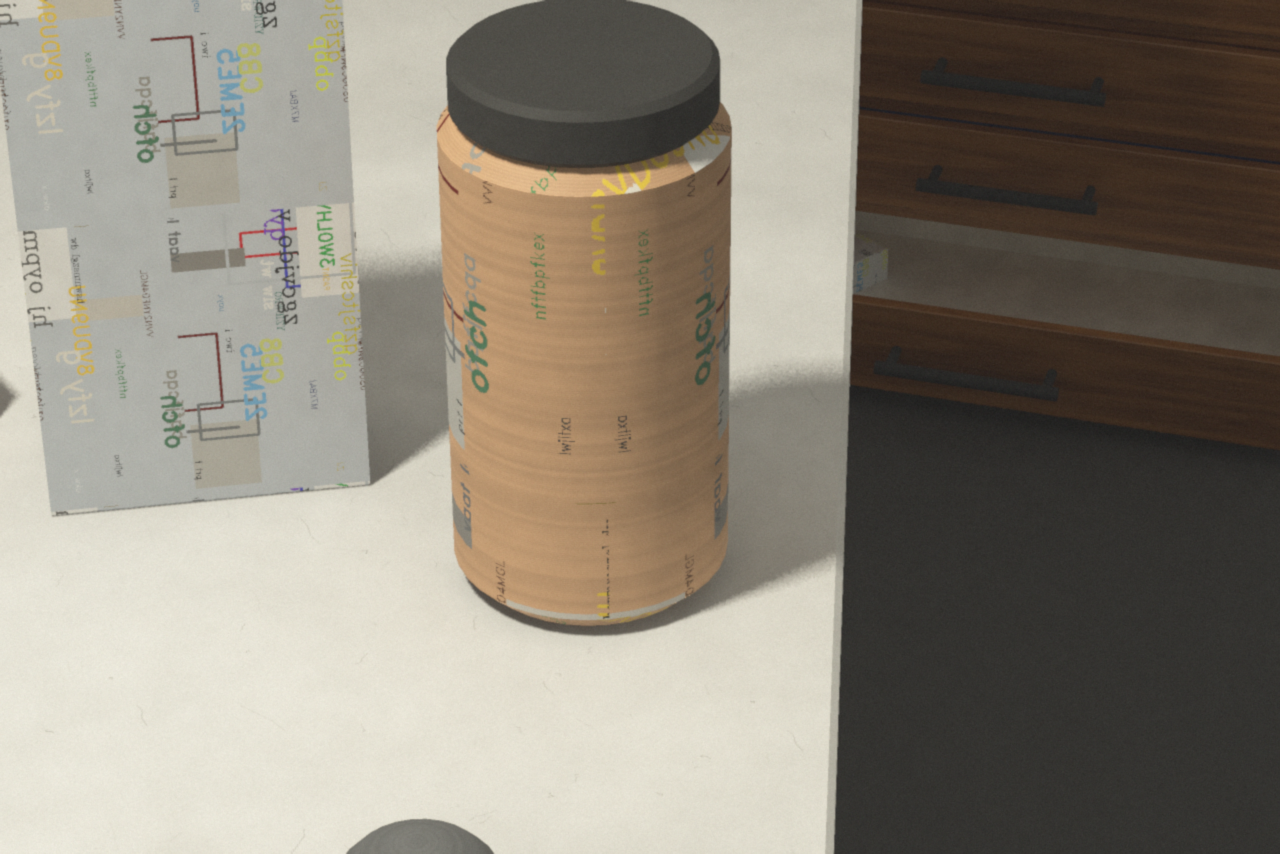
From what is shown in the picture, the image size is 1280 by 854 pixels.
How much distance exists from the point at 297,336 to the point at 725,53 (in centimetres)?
29.9

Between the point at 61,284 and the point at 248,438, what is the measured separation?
6.9 cm

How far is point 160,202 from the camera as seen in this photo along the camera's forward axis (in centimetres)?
86.7

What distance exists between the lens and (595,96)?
2.604 feet

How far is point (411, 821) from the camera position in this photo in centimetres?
73.6

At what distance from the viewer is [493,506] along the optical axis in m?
0.85

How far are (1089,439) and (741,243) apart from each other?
64.28 inches

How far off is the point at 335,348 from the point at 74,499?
0.08 metres

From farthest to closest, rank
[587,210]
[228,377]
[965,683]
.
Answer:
[965,683] → [228,377] → [587,210]

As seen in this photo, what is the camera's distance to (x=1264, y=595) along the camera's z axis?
96.72 inches

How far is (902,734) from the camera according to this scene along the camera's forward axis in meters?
2.32

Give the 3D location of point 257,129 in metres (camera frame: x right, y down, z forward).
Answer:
(-0.097, -0.076, 0.860)

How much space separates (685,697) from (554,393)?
0.275ft

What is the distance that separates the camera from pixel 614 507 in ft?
2.76

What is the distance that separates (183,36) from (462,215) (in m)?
0.09

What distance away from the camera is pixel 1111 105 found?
262.5 centimetres

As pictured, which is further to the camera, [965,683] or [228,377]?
[965,683]

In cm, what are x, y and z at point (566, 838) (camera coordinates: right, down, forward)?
(-1.7, 9.7, 79.5)

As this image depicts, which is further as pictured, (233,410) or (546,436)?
(233,410)

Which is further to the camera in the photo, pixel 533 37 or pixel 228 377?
pixel 228 377

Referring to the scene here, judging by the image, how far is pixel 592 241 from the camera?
800 mm

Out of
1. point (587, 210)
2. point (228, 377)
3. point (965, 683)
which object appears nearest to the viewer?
point (587, 210)

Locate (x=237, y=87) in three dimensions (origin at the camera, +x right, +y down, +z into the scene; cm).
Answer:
(-10.2, -8.6, 85.3)
